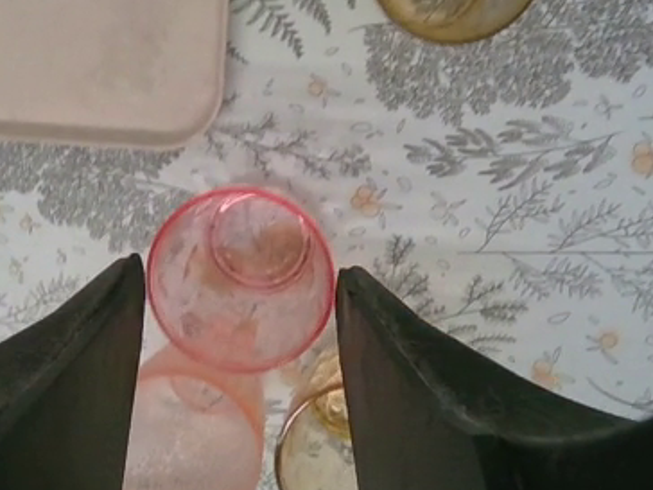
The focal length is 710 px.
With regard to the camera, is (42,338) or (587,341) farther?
(587,341)

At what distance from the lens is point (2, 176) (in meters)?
0.389

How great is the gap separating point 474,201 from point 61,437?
1.080 ft

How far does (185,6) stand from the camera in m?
0.362

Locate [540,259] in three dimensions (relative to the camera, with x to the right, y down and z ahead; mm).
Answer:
(114, 7, 397)

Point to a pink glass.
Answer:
[244,298]

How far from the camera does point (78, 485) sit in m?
0.092

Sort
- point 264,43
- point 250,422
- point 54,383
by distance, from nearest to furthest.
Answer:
point 54,383, point 250,422, point 264,43

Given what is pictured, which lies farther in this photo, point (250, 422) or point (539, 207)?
point (539, 207)

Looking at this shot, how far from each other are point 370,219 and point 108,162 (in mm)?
150

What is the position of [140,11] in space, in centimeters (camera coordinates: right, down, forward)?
(-10.0, -12.6, 36.3)

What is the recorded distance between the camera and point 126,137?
380 mm

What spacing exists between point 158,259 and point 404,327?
22.0 centimetres

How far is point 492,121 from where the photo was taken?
0.380m

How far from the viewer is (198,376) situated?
1.029ft

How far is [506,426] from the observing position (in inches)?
2.72

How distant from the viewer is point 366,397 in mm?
113

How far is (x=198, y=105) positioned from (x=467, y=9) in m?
0.149
